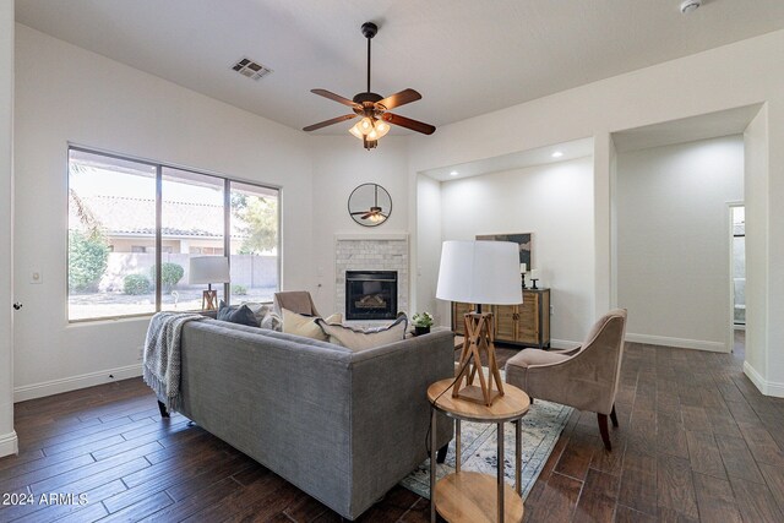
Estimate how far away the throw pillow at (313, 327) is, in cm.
202.3
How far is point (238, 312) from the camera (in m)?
2.434
